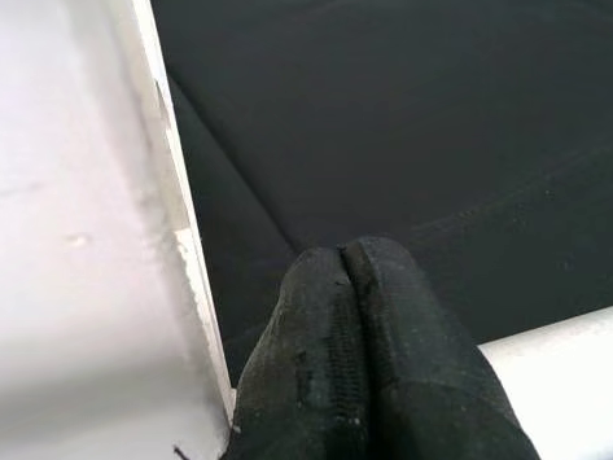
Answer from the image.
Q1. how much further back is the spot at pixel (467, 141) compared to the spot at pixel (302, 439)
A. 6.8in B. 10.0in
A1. B. 10.0in

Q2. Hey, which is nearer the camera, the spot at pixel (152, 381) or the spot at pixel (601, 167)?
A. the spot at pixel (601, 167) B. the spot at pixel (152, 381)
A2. B. the spot at pixel (152, 381)

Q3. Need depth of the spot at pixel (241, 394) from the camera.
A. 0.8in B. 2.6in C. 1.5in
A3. B. 2.6in

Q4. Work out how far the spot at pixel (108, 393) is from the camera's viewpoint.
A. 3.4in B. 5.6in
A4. A. 3.4in

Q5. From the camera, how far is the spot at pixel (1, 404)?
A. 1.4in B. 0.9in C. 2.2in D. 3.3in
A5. D. 3.3in

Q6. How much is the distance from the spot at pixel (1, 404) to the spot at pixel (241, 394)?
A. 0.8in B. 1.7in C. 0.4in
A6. B. 1.7in

